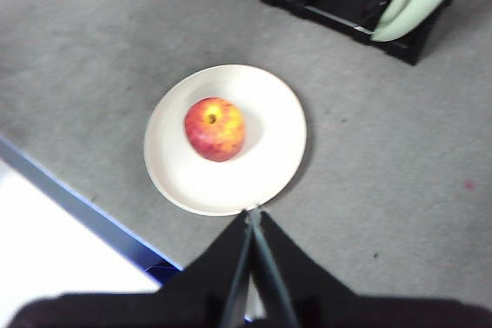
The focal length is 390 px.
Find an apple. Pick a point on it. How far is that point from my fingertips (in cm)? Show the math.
Where the fingertips would meet: at (260, 236), depth ≈ 12.3 cm
Apple: at (214, 122), depth ≈ 44.3 cm
Ahead = object depth - fingertip depth = 44.3 - 12.3 = 32.0 cm
Right of the fingertips ≈ -5.0 cm
Down from the fingertips ≈ -5.2 cm
Total distance = sqrt(ahead^2 + right^2 + down^2) = sqrt(32.0^2 + (-5.0)^2 + (-5.2)^2) = 32.8 cm
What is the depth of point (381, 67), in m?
0.515
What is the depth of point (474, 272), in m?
0.413
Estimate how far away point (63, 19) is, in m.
0.620
